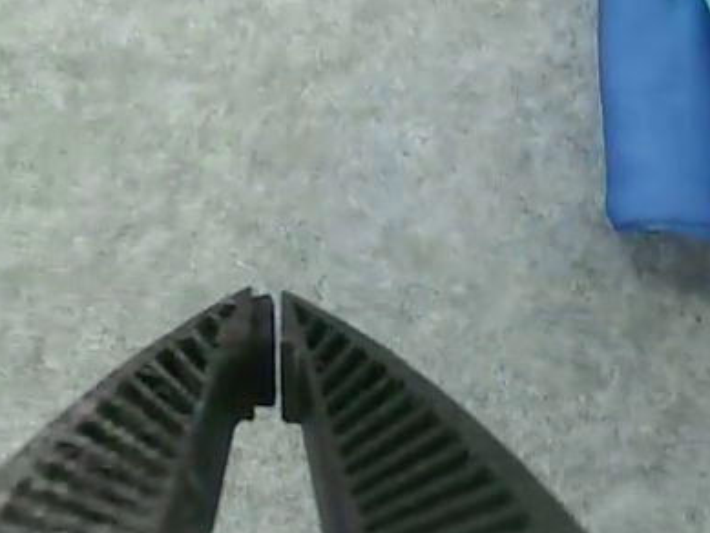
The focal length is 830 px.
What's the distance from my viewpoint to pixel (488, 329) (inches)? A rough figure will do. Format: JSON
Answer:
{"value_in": 9}
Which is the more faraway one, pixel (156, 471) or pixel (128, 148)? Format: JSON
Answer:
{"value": "pixel (128, 148)"}
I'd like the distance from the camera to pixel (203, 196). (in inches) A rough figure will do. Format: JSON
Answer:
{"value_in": 10}
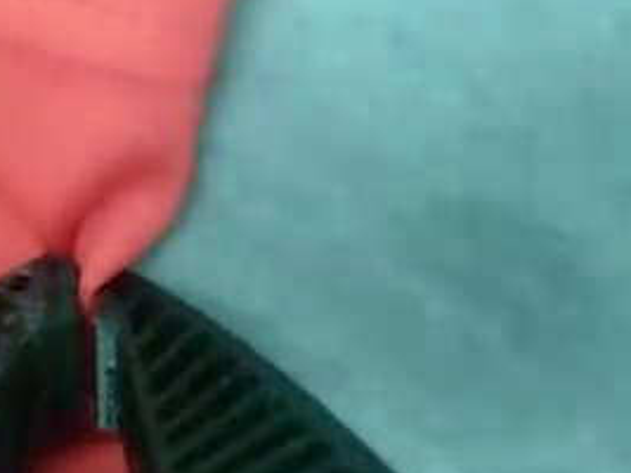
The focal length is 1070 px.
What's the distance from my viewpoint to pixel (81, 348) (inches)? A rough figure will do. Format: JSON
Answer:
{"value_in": 5}
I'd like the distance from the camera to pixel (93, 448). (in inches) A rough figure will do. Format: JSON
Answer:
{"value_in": 5}
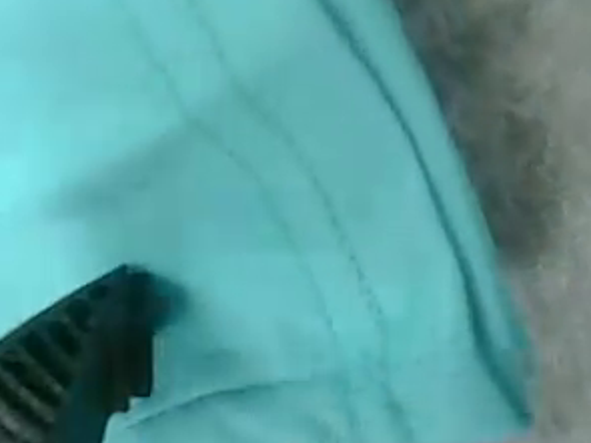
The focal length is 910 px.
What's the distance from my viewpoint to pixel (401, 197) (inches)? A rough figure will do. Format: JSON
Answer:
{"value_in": 5}
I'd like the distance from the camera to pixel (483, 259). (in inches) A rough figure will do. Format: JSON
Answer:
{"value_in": 5}
